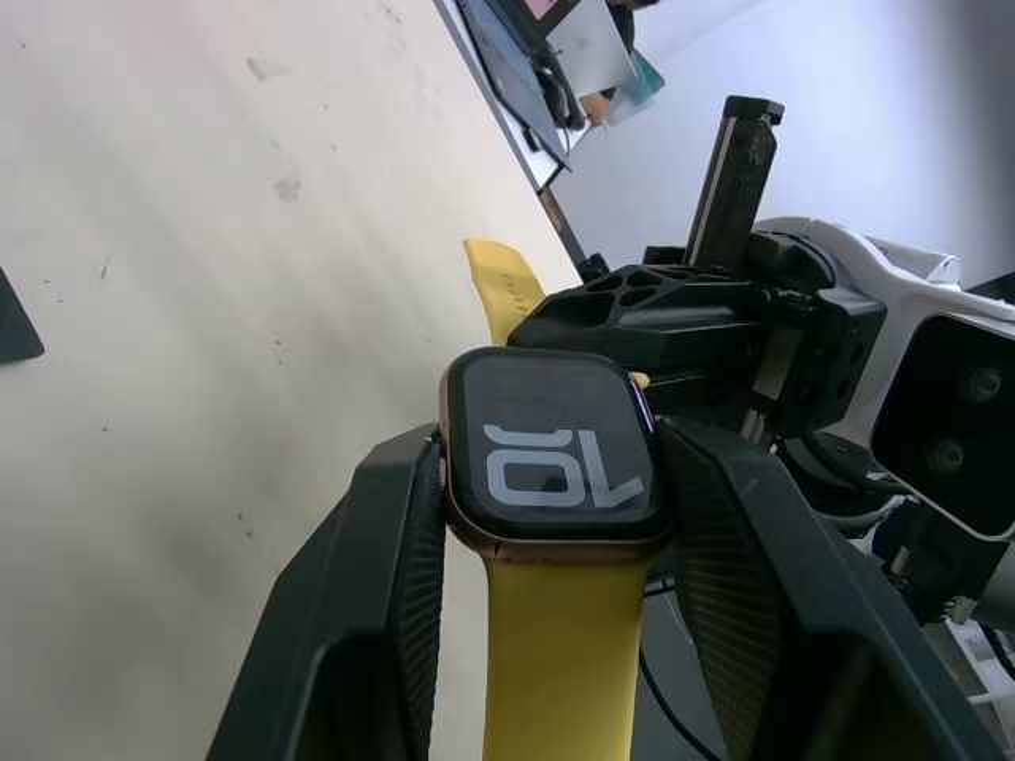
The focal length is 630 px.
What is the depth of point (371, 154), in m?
0.309
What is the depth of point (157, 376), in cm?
15.5
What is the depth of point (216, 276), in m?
0.185
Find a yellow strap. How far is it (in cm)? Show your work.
Location: (565, 622)
Endpoints: (489, 660), (637, 661)
Apparent size = sqrt((637 - 489)**2 + (661 - 660)**2) = 148 px
Actual size ~ 2.2 cm
Depth = focal length * actual size / apparent size = 630 * 2.2 / 148 = 9.4 cm
